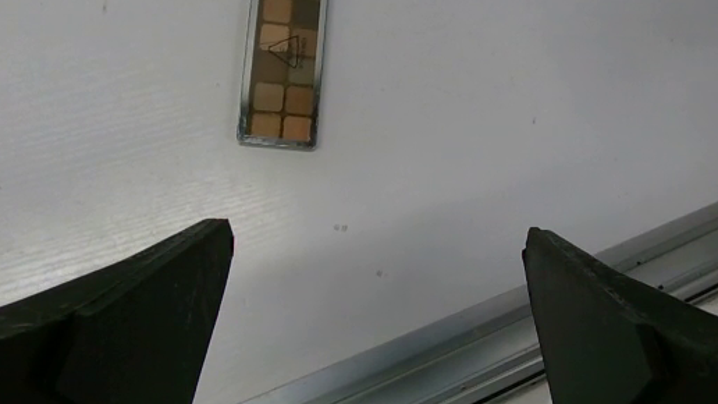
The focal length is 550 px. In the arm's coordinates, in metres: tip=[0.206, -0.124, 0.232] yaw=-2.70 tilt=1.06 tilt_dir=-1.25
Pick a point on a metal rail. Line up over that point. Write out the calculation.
Metal rail: at (508, 323)
Going straight down, the gripper lands at: (314, 252)
Error right in the image ≈ 0.140 m
Error up in the image ≈ -0.048 m
Image right, in the arm's axes = (cos(yaw), sin(yaw)) = (cos(-2.70), sin(-2.70)) = (-0.904, -0.427)
Image up, in the arm's axes = (-sin(yaw), cos(yaw)) = (0.427, -0.904)
Move = error right × image right + error up × image up = 0.140 × (-0.904, -0.427) + (-0.048) × (0.427, -0.904) = (-0.147, -0.016) m
New position = tip + move = (0.206, -0.124) + (-0.147, -0.016) = (0.059, -0.140) m
Distance to move = √((-0.147)² + (-0.016)²) = 0.148 m
Already lined up (within 0.02 m)? 0.148 ≥ 0.02, so no
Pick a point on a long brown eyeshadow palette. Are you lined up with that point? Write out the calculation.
Long brown eyeshadow palette: at (284, 50)
Going straight down, the gripper lands at: (314, 252)
Error right in the image ≈ -0.026 m
Error up in the image ≈ 0.135 m
Image right, in the arm's axes = (cos(yaw), sin(yaw)) = (cos(-2.70), sin(-2.70)) = (-0.904, -0.427)
Image up, in the arm's axes = (-sin(yaw), cos(yaw)) = (0.427, -0.904)
Move = error right × image right + error up × image up = -0.026 × (-0.904, -0.427) + 0.135 × (0.427, -0.904) = (0.081, -0.111) m
New position = tip + move = (0.206, -0.124) + (0.081, -0.111) = (0.287, -0.235) m
Distance to move = √(0.081² + (-0.111)²) = 0.137 m
Lined up (within 0.02 m)? 0.137 ≥ 0.02, so no
